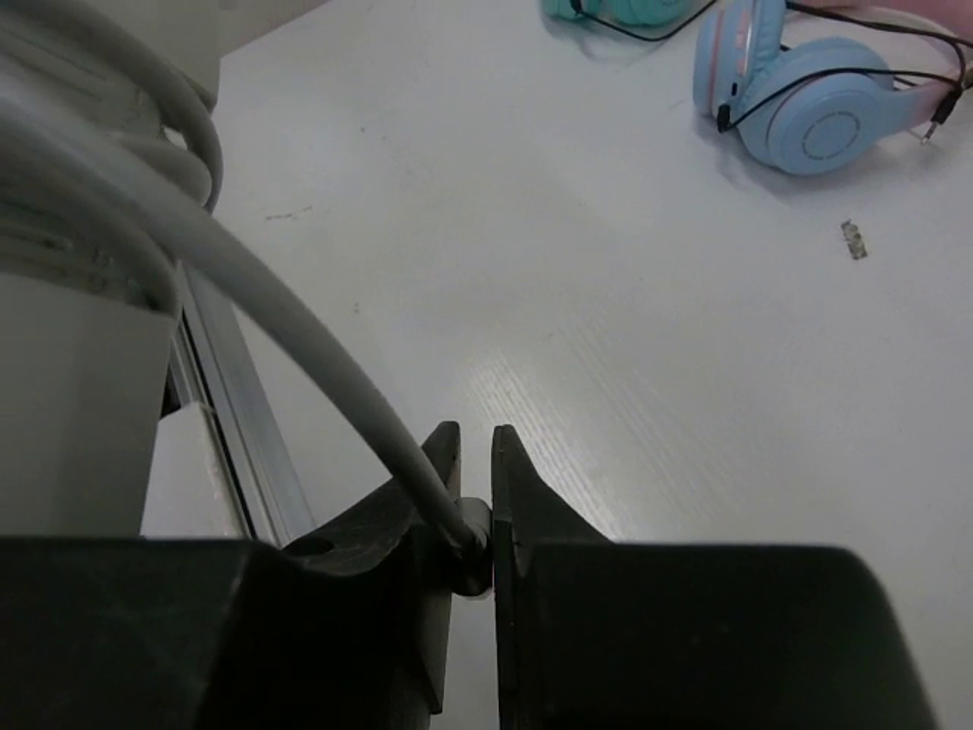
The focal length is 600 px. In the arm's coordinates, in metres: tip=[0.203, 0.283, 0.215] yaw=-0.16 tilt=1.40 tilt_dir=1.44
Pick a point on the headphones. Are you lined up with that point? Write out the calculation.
Headphones: pixel (809, 107)
Where the gripper would land if lowered straight down: (560, 582)
Offset right in the picture: about 0.169 m
Offset up in the picture: about 0.255 m
Picture right, in the arm's axes = (cos(yaw), sin(yaw)) = (cos(-0.16), sin(-0.16)) = (0.987, -0.159)
Picture up, in the arm's axes = (-sin(yaw), cos(yaw)) = (0.159, 0.987)
Move = offset right * picture right + offset up * picture up = 0.169 * (0.987, -0.159) + 0.255 * (0.159, 0.987) = (0.207, 0.225) m
New position = tip + move = (0.203, 0.283) + (0.207, 0.225) = (0.410, 0.508) m
Length of the move = sqrt(0.207^2 + 0.225^2) = 0.306 m
Lined up (within 0.02 m)? 0.306 >= 0.02, so no
